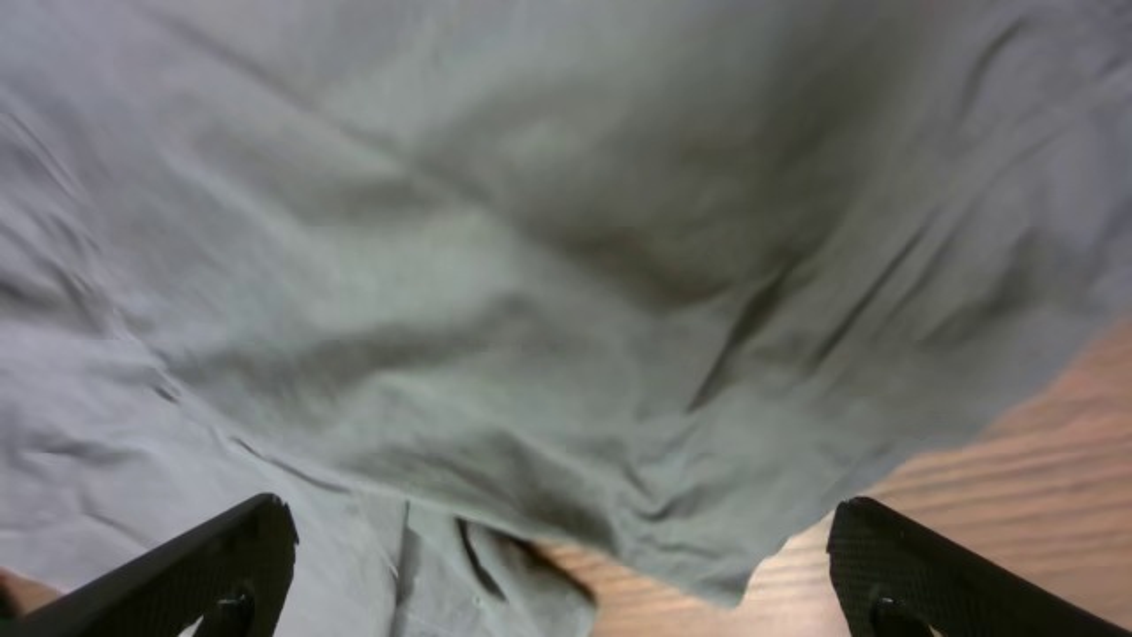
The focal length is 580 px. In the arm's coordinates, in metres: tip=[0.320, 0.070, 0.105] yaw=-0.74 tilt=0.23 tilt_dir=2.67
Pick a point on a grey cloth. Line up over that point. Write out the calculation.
Grey cloth: pixel (492, 273)
Spot straight below the gripper: (637, 266)
Offset right in the picture: about -0.052 m
Offset up in the picture: about -0.008 m
Picture right, in the arm's axes = (cos(yaw), sin(yaw)) = (cos(-0.74), sin(-0.74)) = (0.738, -0.674)
Picture up, in the arm's axes = (-sin(yaw), cos(yaw)) = (0.674, 0.738)
Move = offset right * picture right + offset up * picture up = -0.052 * (0.738, -0.674) + (-0.008) * (0.674, 0.738) = (-0.044, 0.029) m
Target = tip + move = (0.320, 0.070) + (-0.044, 0.029) = (0.276, 0.099) m
Length of the move = sqrt((-0.044)^2 + 0.029^2) = 0.053 m
Already lined up (within 0.02 m)? 0.053 >= 0.02, so no
